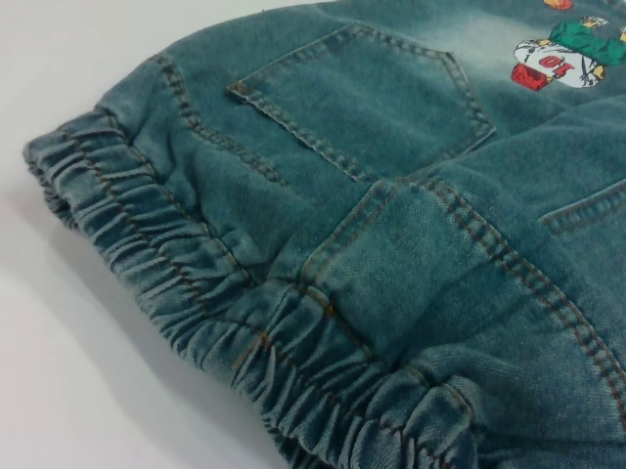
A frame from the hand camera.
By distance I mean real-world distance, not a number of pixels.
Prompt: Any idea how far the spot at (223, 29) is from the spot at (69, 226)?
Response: The distance is about 5.9 inches.

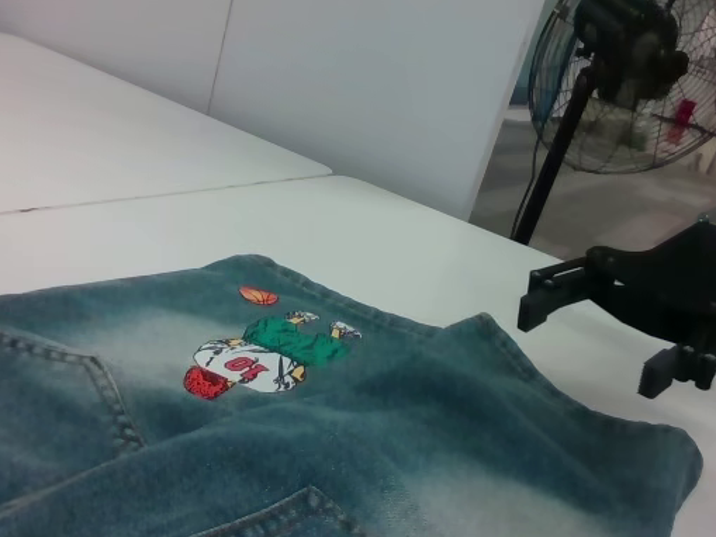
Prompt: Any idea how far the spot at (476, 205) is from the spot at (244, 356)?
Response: The distance is about 25.2 inches.

